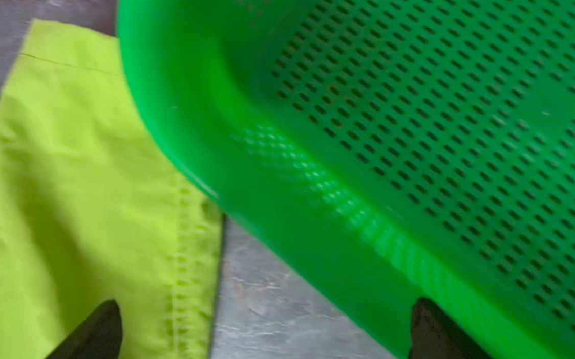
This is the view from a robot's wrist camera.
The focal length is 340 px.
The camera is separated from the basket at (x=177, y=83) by 11.4 cm.
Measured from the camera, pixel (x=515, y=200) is 20.1 cm away.
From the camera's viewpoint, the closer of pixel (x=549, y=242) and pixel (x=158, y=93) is pixel (x=158, y=93).
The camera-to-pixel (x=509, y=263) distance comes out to 20.4 cm.
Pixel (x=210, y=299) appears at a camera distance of 20.5 cm.
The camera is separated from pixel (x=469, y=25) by 19.6 cm.
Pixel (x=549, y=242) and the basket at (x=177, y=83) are 20.8 cm apart.
